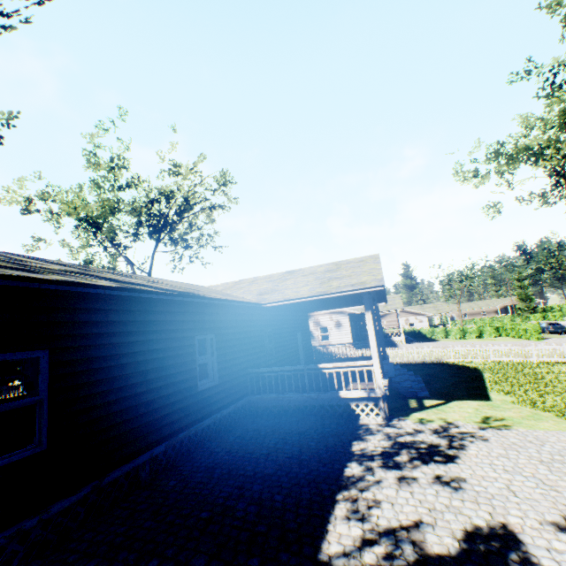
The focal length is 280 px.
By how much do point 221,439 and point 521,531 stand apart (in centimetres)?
695

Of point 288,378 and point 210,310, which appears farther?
point 288,378

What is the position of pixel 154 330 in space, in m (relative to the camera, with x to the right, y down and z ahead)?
(-3.25, 1.20, 7.15)

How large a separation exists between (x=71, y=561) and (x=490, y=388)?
14740 millimetres

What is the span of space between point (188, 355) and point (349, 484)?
514 cm

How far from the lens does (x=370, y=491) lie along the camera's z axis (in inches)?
214

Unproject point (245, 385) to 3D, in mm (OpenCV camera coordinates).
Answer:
(-1444, 3925, 10875)

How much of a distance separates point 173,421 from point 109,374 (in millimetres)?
2312

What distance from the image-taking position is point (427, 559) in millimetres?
3877

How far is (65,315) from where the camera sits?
17.2 ft

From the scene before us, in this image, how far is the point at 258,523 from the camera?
184 inches

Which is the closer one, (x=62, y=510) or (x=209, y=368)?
(x=62, y=510)

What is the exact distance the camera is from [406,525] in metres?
4.52

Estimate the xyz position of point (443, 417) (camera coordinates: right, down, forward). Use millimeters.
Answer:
(5233, 4397, 9227)

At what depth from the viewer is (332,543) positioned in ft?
13.8

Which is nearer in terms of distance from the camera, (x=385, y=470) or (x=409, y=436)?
(x=385, y=470)

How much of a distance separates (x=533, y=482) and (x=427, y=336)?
1758 inches

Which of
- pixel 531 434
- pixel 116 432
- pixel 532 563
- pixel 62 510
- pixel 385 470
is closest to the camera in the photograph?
pixel 532 563

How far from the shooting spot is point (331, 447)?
7.35m

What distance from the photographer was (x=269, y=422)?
9547mm

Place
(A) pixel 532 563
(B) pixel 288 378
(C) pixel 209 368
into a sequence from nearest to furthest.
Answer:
(A) pixel 532 563 → (C) pixel 209 368 → (B) pixel 288 378

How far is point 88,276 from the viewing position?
5879 millimetres

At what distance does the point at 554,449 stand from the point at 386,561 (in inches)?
234
